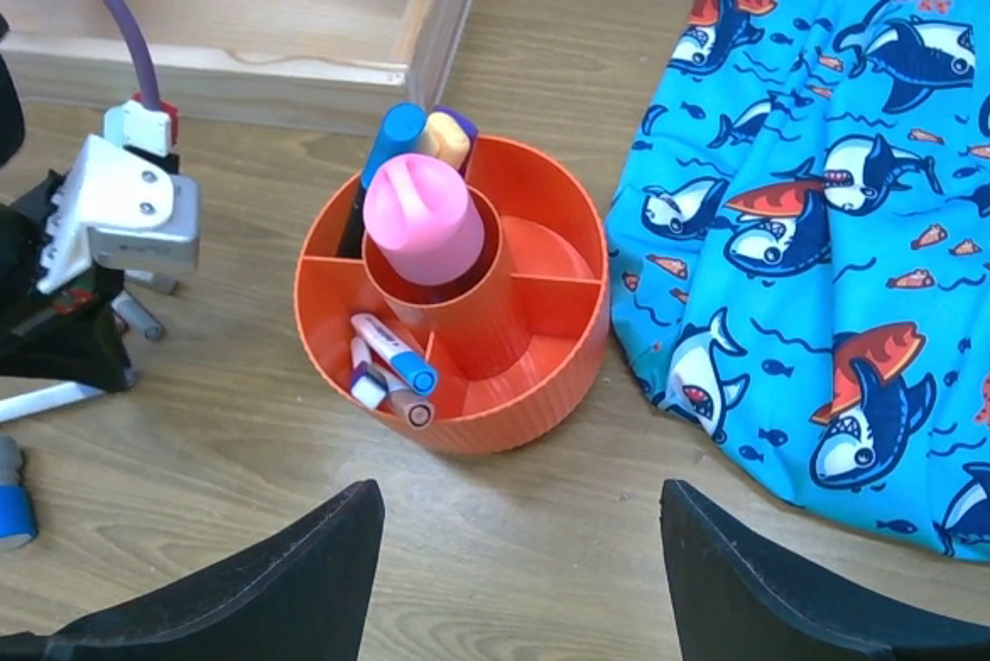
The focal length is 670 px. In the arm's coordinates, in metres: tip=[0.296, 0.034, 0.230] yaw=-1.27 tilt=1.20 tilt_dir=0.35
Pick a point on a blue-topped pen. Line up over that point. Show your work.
Blue-topped pen: pixel (401, 131)
Where the gripper would land: (586, 573)
Error right in the picture ~ -0.057 m
Error up in the picture ~ 0.162 m
Picture right, in the arm's axes = (cos(yaw), sin(yaw)) = (cos(-1.27), sin(-1.27)) = (0.296, -0.955)
Picture up, in the arm's axes = (-sin(yaw), cos(yaw)) = (0.955, 0.296)
Move = error right * picture right + error up * picture up = -0.057 * (0.296, -0.955) + 0.162 * (0.955, 0.296) = (0.138, 0.102) m
New position = tip + move = (0.296, 0.034) + (0.138, 0.102) = (0.434, 0.136) m
Length of the move = sqrt(0.138**2 + 0.102**2) = 0.172 m
Lined up before moving (within 0.02 m)? 0.172 >= 0.02, so no
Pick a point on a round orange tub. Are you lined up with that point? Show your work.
Round orange tub: pixel (509, 413)
Where the gripper would land: (586, 573)
Error right in the picture ~ -0.025 m
Error up in the picture ~ 0.063 m
Picture right, in the arm's axes = (cos(yaw), sin(yaw)) = (cos(-1.27), sin(-1.27)) = (0.296, -0.955)
Picture up, in the arm's axes = (-sin(yaw), cos(yaw)) = (0.955, 0.296)
Move = error right * picture right + error up * picture up = -0.025 * (0.296, -0.955) + 0.063 * (0.955, 0.296) = (0.053, 0.043) m
New position = tip + move = (0.296, 0.034) + (0.053, 0.043) = (0.349, 0.077) m
Length of the move = sqrt(0.053**2 + 0.043**2) = 0.068 m
Lined up (within 0.02 m)? 0.068 >= 0.02, so no
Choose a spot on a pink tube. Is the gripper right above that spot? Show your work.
Pink tube: pixel (419, 212)
Where the gripper would land: (586, 573)
Error right in the picture ~ -0.045 m
Error up in the picture ~ 0.117 m
Picture right, in the arm's axes = (cos(yaw), sin(yaw)) = (cos(-1.27), sin(-1.27)) = (0.296, -0.955)
Picture up, in the arm's axes = (-sin(yaw), cos(yaw)) = (0.955, 0.296)
Move = error right * picture right + error up * picture up = -0.045 * (0.296, -0.955) + 0.117 * (0.955, 0.296) = (0.098, 0.078) m
New position = tip + move = (0.296, 0.034) + (0.098, 0.078) = (0.394, 0.112) m
Length of the move = sqrt(0.098**2 + 0.078**2) = 0.125 m
Lined up (within 0.02 m)? 0.125 >= 0.02, so no
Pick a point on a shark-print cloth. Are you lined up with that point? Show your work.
Shark-print cloth: pixel (847, 252)
Where the gripper would land: (586, 573)
Error right in the picture ~ 0.140 m
Error up in the picture ~ 0.147 m
Picture right, in the arm's axes = (cos(yaw), sin(yaw)) = (cos(-1.27), sin(-1.27)) = (0.296, -0.955)
Picture up, in the arm's axes = (-sin(yaw), cos(yaw)) = (0.955, 0.296)
Move = error right * picture right + error up * picture up = 0.140 * (0.296, -0.955) + 0.147 * (0.955, 0.296) = (0.182, -0.090) m
New position = tip + move = (0.296, 0.034) + (0.182, -0.090) = (0.478, -0.056) m
Length of the move = sqrt(0.182**2 + (-0.090)**2) = 0.203 m
Lined up (within 0.02 m)? 0.203 >= 0.02, so no
